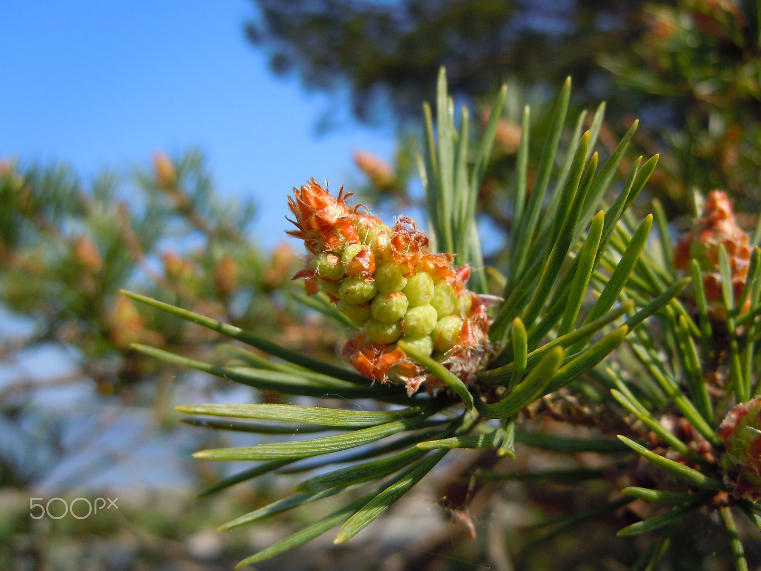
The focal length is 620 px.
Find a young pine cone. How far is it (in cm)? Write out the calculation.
Location: (389, 290)
Opposite edges: (295, 194), (474, 375)
Apparent size = √((474 - 295)² + (375 - 194)²) = 255 px
Real size ≈ 2.5 cm
Depth = focal length × real size / apparent size = 620 × 2.5 / 255 = 6.1 cm
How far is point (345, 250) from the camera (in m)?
0.06
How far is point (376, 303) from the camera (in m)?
0.06
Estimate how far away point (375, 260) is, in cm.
5.9
